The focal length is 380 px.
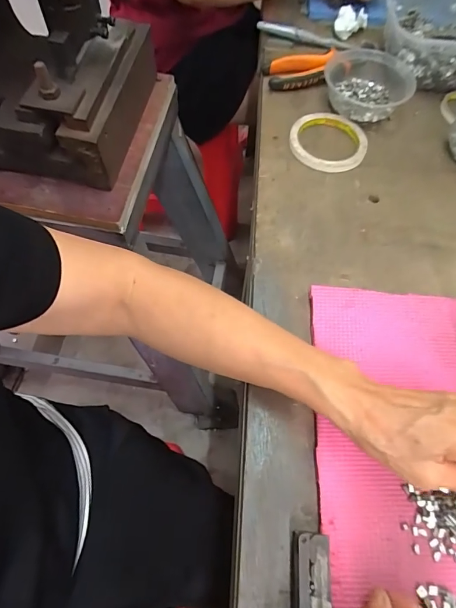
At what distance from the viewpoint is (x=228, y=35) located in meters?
0.847

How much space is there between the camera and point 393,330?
36.6 centimetres

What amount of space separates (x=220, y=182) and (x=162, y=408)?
671 millimetres

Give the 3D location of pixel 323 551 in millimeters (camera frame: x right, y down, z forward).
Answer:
(66, 172, 267)

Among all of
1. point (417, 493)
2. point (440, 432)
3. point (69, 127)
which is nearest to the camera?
point (440, 432)

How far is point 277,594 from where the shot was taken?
11.01 inches

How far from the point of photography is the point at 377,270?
412 millimetres

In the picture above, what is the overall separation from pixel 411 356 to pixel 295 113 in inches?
13.90

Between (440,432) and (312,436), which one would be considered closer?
(440,432)

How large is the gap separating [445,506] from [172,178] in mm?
698

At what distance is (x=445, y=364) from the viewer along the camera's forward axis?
13.97 inches

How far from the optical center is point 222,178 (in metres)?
1.163

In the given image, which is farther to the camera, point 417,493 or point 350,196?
point 350,196

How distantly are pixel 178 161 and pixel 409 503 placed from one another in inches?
25.62

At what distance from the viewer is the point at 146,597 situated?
0.473m

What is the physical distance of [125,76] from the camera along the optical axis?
0.478 meters

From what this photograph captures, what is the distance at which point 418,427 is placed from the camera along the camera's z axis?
0.837 ft

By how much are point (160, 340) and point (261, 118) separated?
355mm

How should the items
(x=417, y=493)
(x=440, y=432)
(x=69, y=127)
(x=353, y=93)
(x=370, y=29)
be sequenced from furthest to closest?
(x=370, y=29), (x=353, y=93), (x=69, y=127), (x=417, y=493), (x=440, y=432)

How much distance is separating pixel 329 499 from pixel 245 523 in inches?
2.71

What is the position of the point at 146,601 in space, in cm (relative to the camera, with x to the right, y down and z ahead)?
(-10.0, 36.7, 47.3)

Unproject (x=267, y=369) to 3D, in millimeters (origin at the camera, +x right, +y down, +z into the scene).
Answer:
(30, 51, 297)

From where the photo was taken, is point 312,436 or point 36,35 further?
point 36,35
